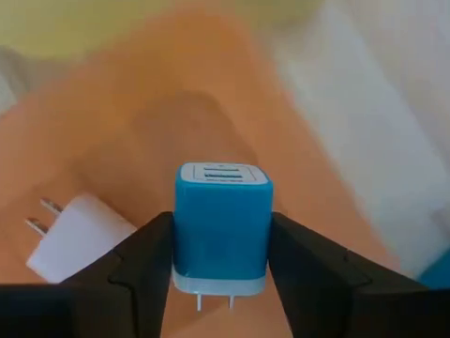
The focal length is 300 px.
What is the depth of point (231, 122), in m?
0.163
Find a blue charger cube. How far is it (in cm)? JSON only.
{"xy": [224, 191], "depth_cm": 9.2}
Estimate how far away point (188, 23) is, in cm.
16.4
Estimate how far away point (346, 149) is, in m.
0.161
